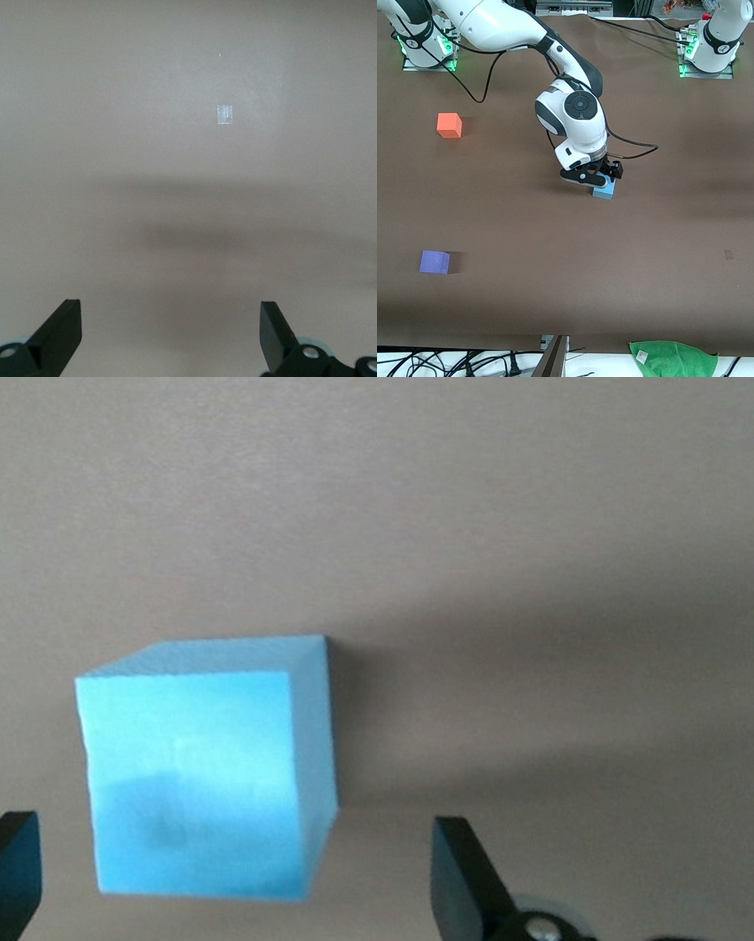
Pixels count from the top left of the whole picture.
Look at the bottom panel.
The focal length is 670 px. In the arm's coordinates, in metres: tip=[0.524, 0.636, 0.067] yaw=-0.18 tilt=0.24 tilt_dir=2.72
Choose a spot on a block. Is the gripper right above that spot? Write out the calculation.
Block: pixel (209, 767)
Spot straight below the gripper: (243, 826)
Error right in the image ≈ -0.009 m
Error up in the image ≈ 0.014 m
Image right, in the arm's axes = (cos(yaw), sin(yaw)) = (cos(-0.18), sin(-0.18)) = (0.984, -0.179)
Image up, in the arm's axes = (-sin(yaw), cos(yaw)) = (0.179, 0.984)
Move = error right · image right + error up · image up = -0.009 · (0.984, -0.179) + 0.014 · (0.179, 0.984) = (-0.006, 0.015) m
New position = tip + move = (0.524, 0.636) + (-0.006, 0.015) = (0.518, 0.651) m
Distance to move = √((-0.006)² + 0.015²) = 0.016 m
Lined up (within 0.02 m)? 0.016 < 0.02, so yes
